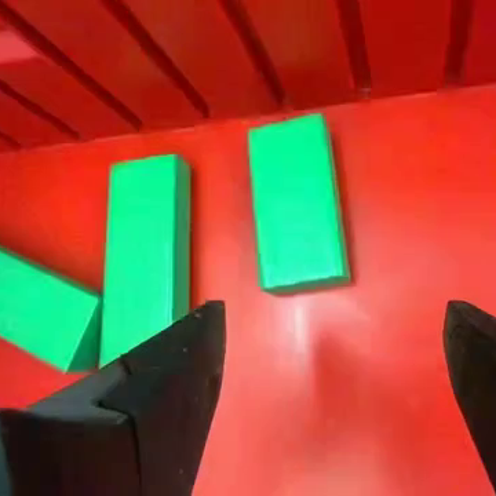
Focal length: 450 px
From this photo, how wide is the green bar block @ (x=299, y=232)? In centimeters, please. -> Around 2.9 centimeters, I'd say.
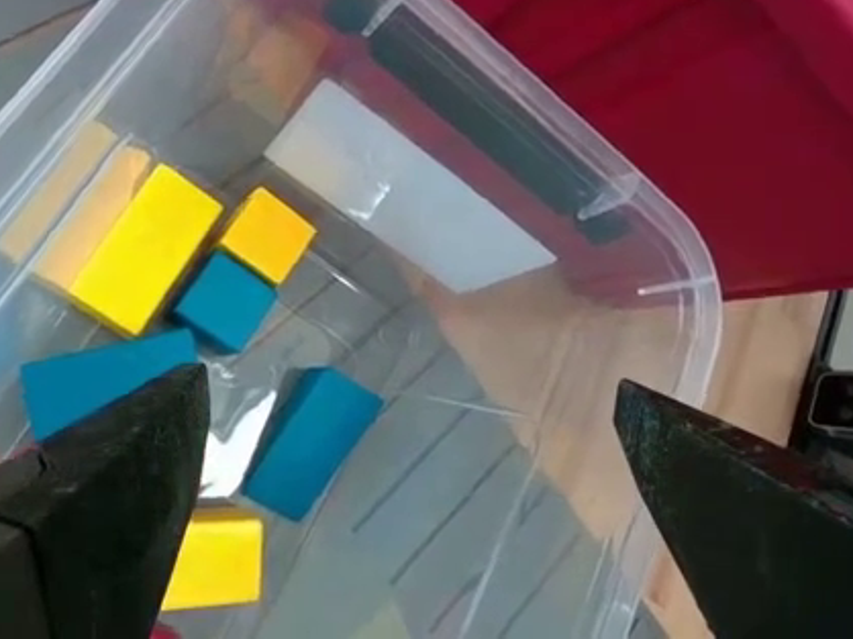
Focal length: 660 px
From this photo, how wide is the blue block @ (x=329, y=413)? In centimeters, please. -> Around 3.7 centimeters, I'd say.
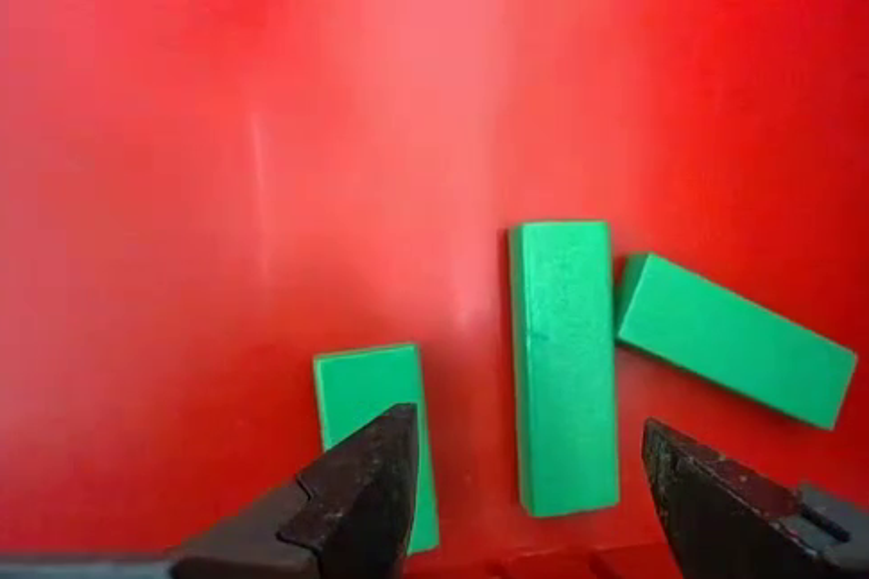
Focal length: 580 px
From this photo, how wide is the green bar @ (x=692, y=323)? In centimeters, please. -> Around 2.6 centimeters, I'd say.
